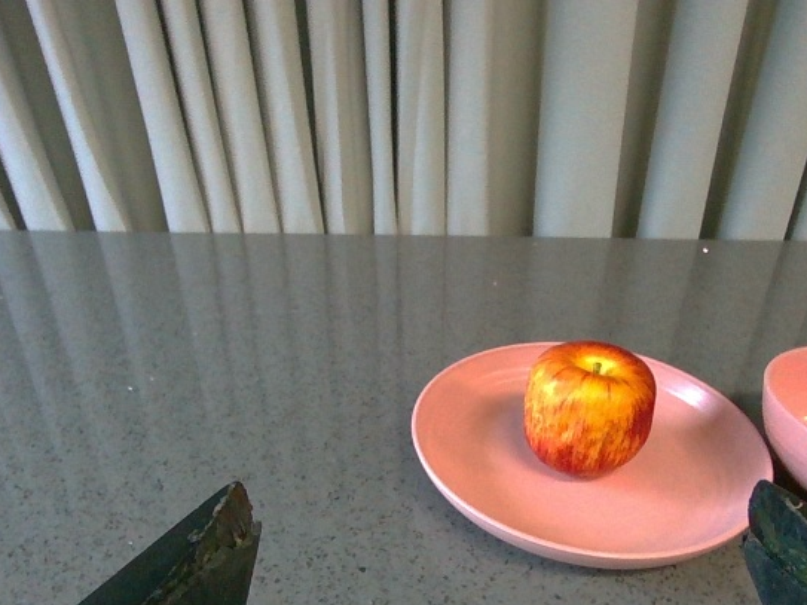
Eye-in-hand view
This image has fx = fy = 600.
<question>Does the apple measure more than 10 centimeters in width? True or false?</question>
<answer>False.</answer>
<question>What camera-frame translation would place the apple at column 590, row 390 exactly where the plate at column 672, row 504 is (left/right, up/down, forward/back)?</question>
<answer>Right: 4.7 centimeters, down: 6.0 centimeters, forward: 1.6 centimeters.</answer>
